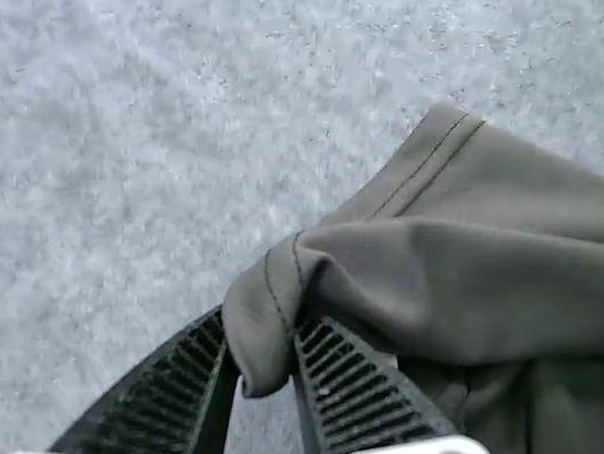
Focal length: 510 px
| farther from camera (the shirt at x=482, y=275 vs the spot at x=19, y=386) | the spot at x=19, y=386 |
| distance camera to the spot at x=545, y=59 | 21.2 centimetres |
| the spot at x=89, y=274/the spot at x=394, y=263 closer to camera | the spot at x=394, y=263 |
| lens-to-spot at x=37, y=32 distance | 21.8 centimetres |
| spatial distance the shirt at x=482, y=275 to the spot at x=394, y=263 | 2.5 centimetres |
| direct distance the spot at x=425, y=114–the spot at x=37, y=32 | 16.7 centimetres |
